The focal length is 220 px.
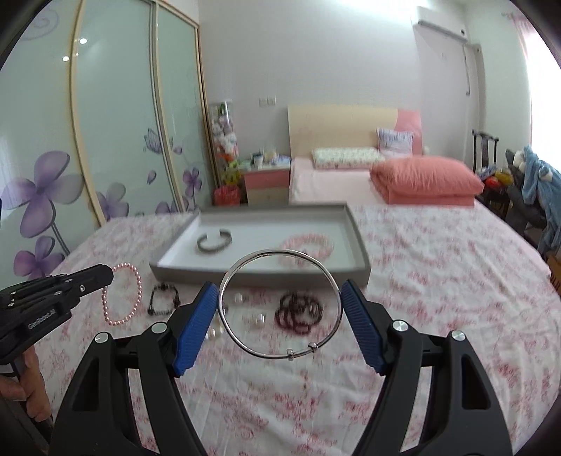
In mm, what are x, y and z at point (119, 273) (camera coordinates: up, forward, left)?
(-89, 328, 311)

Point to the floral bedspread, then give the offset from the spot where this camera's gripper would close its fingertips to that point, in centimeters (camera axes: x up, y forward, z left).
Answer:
(438,280), offset (-4.1, 11.9, -23.1)

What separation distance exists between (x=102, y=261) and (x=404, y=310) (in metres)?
0.574

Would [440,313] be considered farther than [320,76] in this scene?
No

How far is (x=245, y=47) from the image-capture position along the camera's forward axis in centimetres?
166.7

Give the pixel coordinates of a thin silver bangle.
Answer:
[281, 301]

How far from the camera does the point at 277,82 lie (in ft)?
6.091

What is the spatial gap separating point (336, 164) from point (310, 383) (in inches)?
69.93

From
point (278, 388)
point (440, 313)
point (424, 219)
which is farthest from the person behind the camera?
point (424, 219)

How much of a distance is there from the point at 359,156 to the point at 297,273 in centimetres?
178.4

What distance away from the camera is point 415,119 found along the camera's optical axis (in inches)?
71.36

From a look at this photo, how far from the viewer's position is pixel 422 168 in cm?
103.2

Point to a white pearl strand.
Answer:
(215, 331)

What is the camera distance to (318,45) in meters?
1.608

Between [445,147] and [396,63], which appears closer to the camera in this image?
[396,63]

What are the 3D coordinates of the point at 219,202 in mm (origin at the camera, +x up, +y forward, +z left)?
(247, 2062, 592)

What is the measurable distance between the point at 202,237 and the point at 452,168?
1387 mm

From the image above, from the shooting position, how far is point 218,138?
1.996 meters

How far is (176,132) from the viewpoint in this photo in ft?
5.024

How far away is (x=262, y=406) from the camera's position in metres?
0.146
